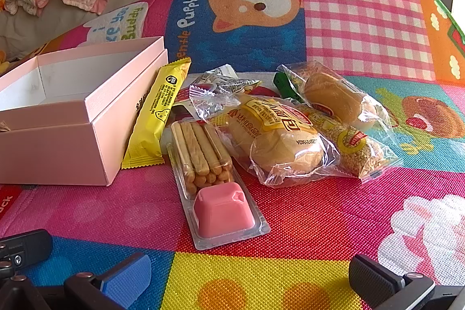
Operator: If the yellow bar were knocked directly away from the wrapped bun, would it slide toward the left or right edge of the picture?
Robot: Left.
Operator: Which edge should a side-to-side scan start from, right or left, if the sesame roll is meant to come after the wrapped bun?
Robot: Left.
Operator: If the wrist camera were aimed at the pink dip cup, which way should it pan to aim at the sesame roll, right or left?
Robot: Right.
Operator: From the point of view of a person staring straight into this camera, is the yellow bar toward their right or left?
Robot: Right.
